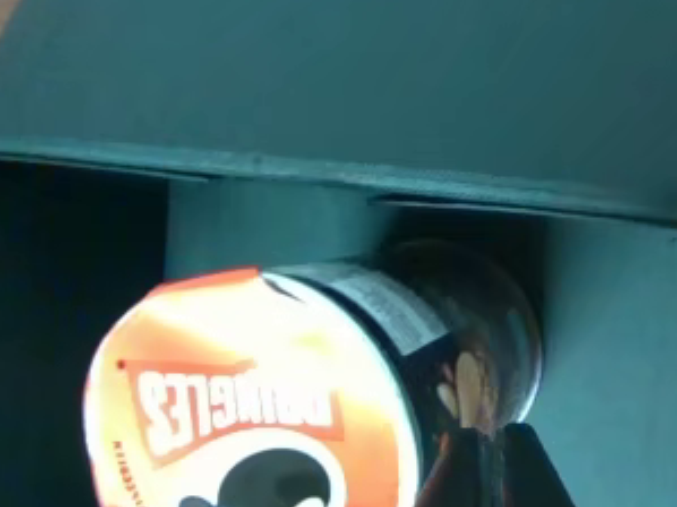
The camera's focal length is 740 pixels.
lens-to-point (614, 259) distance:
202 mm
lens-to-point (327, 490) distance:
127 mm
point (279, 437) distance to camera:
130 mm
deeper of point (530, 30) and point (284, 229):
point (284, 229)
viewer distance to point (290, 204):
253 mm
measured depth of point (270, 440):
131 mm
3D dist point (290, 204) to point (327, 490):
138 mm
